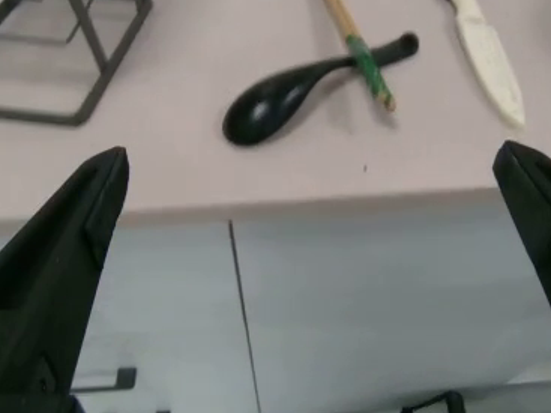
Question: Measure the straight-line distance from the spot at pixel column 92, row 198 to the spot at pixel column 277, row 358. Report lengths in centimetres.
Answer: 48.3

Question: What's the distance to the spot at pixel column 401, row 301 from the camera position? Report lengths in centimetres.
Answer: 44.3

Question: what is distance of the spot at pixel column 376, row 177 to the camera
Report lengths in centimetres.
Answer: 27.7

Question: What distance separates the spot at pixel column 277, row 358 from the camera? Report lengths in centimetres.
Answer: 55.3

Question: I need the actual distance from the spot at pixel column 0, row 326 to the spot at pixel column 371, row 81, not the on-screen one. Report lengths in centimetres.
Answer: 26.1

